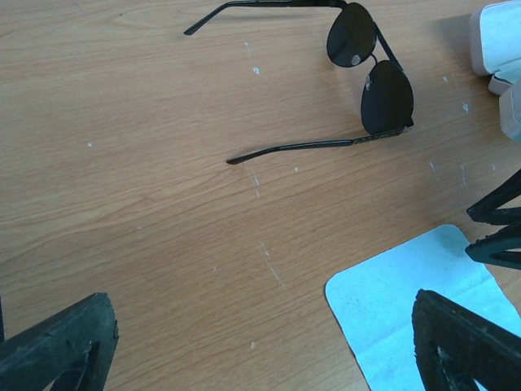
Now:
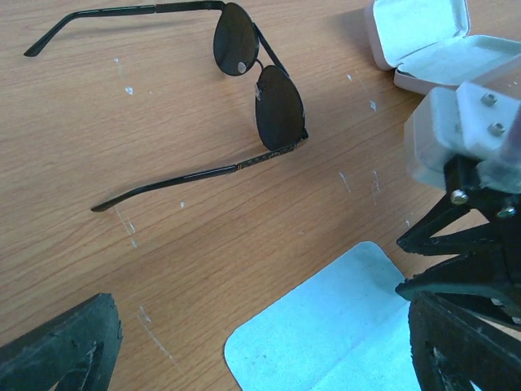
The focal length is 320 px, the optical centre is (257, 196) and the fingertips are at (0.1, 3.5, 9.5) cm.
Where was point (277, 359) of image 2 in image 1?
[367, 304]
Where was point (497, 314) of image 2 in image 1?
out of view
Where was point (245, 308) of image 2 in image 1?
[343, 259]
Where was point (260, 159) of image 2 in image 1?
[365, 139]
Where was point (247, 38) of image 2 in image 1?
[365, 35]
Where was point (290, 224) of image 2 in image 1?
[384, 199]
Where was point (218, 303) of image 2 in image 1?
[322, 251]
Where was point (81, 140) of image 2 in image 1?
[219, 106]
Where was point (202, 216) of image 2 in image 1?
[311, 180]
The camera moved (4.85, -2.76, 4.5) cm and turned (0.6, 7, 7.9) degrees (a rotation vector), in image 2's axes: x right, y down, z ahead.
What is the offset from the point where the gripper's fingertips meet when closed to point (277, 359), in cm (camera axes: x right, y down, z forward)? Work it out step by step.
Same point in image 1: (367, 304)
Lens distortion: small
Without the rotation = (367, 304) rotated by (-0.6, -7, -7.9) degrees = (339, 291)
Parallax in y = 291 - 359 = -68 px
Pixels from centre = 291 - 196 = 95 px
Depth = (focal length * move down - pixels from centre * move ahead) / parallax = (320 * (-2.76) - 95 * 4.5) / (-68) = (-883.2 - 427.5) / (-68) = -1310.7 / (-68) = 19.3 cm
Right of the camera = (x - centre x) * depth / focal length = (277 - 257) * 19.3 / 320 = 1.2 cm
Down from the camera = (y - centre y) * depth / focal length = (359 - 196) * 19.3 / 320 = 9.8 cm
From the fingertips = (right, down, depth) - fingertips = (1.2, 9.8, 19.3) - (0.1, 3.5, 9.5) = (1.1, 6.3, 9.8) cm
Would the fingertips close on that exact spot? no
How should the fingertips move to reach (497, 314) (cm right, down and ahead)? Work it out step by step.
Same point in image 1: out of view, so can't triangulate
Estimated depth ≈ 17.3 cm
Right of the camera ≈ 13.2 cm
Down from the camera ≈ 6.5 cm
From the fingertips = (right, down, depth) - fingertips = (13.2, 6.5, 17.3) - (0.1, 3.5, 9.5) = (13.1, 3.0, 7.8) cm
Would the fingertips close on that exact spot? no
